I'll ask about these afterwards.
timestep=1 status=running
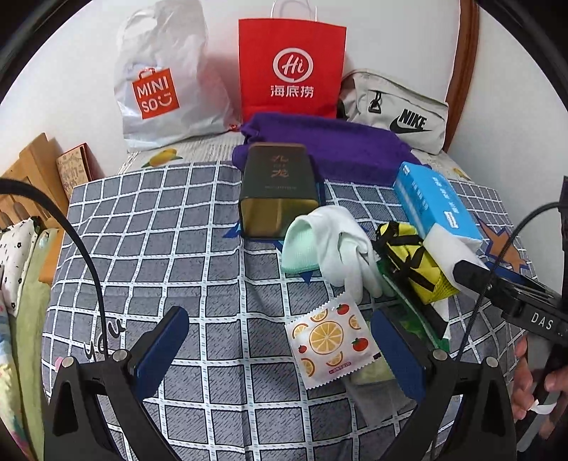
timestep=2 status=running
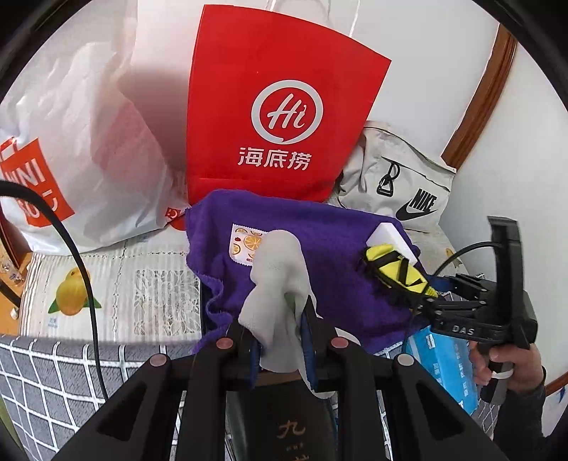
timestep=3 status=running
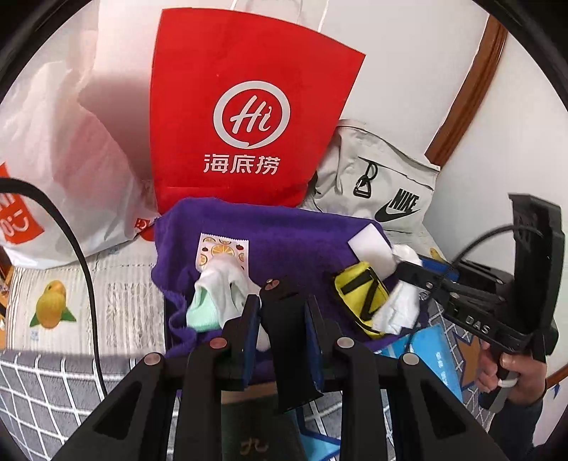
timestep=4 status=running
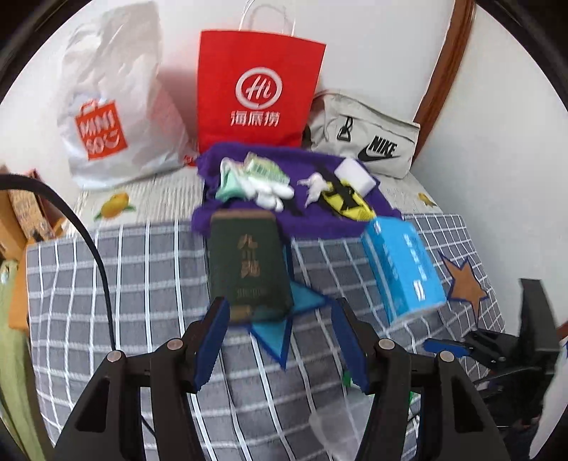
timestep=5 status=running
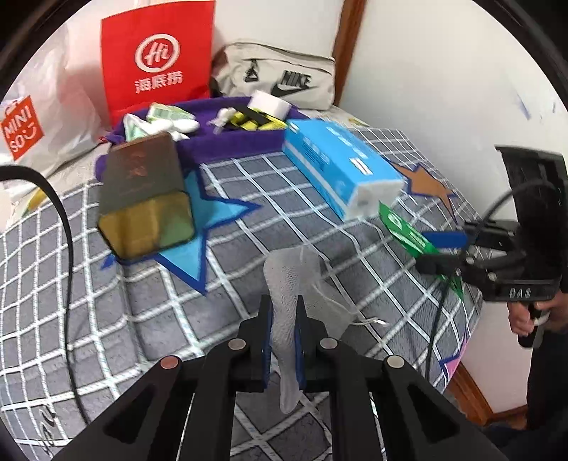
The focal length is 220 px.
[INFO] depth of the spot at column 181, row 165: 0.240 m
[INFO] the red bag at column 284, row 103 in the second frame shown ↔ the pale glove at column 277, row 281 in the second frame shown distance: 0.206 m
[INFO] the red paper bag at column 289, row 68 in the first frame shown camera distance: 0.346 m
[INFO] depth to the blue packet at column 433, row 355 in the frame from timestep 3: 0.194 m
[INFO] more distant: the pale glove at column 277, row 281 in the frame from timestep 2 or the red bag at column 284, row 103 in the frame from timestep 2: the red bag
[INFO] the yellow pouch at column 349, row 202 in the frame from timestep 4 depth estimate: 0.356 m
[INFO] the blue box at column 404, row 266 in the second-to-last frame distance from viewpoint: 0.259 m
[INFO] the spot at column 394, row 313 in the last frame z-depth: 0.176 m
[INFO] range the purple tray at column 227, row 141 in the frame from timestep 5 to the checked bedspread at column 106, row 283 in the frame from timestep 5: 0.217 m
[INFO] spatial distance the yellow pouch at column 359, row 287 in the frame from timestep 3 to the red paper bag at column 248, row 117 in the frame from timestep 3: 0.249 m
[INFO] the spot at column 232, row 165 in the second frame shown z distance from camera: 0.260 m
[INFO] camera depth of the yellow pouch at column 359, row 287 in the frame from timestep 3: 0.274 m
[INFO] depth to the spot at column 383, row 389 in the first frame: 0.145 m
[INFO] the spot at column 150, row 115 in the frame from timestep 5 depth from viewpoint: 0.234 m
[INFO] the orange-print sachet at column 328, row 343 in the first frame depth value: 0.156 m
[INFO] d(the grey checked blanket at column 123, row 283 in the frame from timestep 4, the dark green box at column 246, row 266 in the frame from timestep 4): 0.170 m
